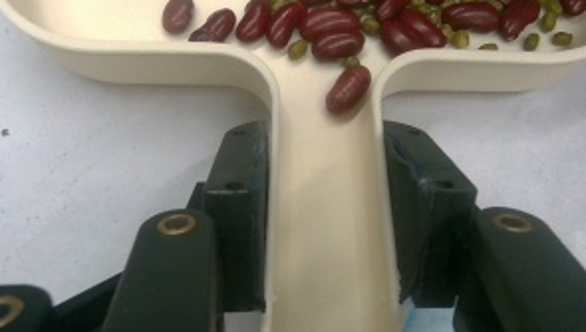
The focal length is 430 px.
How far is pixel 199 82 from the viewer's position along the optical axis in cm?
11.4

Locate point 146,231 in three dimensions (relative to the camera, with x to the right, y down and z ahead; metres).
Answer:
(-0.023, 0.010, 0.068)

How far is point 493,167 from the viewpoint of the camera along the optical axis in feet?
0.397

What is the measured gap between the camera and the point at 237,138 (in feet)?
0.306

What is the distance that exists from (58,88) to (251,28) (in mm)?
59

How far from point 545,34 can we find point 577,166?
0.039 m

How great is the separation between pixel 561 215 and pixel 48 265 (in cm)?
13.7

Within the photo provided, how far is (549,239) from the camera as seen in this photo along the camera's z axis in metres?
0.066

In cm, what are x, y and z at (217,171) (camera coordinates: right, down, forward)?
(-1.4, 0.1, 7.9)

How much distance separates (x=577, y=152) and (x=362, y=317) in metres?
0.082

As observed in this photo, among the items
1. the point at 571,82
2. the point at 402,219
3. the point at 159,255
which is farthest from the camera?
the point at 571,82

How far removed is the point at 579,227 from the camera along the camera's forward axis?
0.378 feet

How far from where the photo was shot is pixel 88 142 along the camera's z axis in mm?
122

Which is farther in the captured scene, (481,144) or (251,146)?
(481,144)

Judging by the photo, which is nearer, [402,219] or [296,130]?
[402,219]

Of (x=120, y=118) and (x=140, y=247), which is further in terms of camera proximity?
(x=120, y=118)

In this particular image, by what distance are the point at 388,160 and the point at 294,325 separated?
0.041 meters

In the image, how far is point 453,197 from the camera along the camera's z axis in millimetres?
71

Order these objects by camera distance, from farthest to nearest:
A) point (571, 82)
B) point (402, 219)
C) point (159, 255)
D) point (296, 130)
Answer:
1. point (571, 82)
2. point (296, 130)
3. point (402, 219)
4. point (159, 255)

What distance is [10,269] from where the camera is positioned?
0.109m

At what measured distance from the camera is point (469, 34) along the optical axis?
4.89 inches

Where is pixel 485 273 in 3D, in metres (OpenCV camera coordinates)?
(0.029, 0.016, 0.064)
